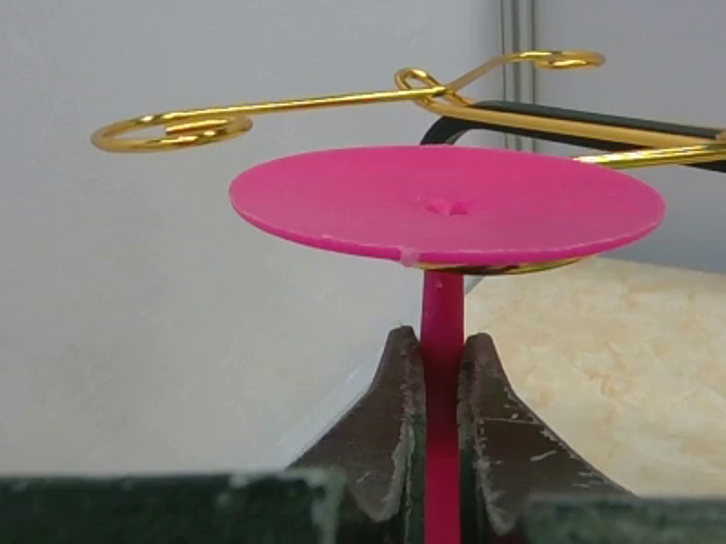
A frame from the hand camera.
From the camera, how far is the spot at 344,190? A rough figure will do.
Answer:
13cm
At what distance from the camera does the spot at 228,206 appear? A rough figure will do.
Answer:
47cm
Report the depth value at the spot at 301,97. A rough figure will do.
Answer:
51cm
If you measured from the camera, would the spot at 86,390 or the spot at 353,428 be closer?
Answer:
The spot at 353,428
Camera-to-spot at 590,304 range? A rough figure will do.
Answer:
67cm
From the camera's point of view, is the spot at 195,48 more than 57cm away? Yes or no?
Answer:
No
